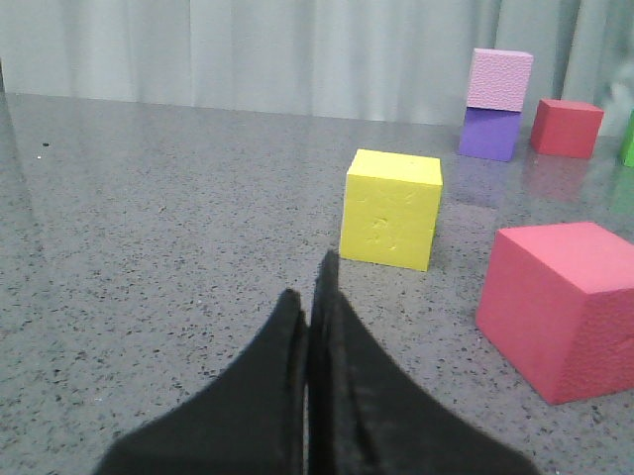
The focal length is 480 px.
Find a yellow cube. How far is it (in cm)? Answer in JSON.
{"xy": [392, 188], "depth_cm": 30.5}
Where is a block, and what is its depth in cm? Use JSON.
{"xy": [556, 311], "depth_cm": 21.2}
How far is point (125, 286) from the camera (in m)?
0.285
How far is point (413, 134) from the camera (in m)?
0.679
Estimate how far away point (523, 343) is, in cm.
23.3
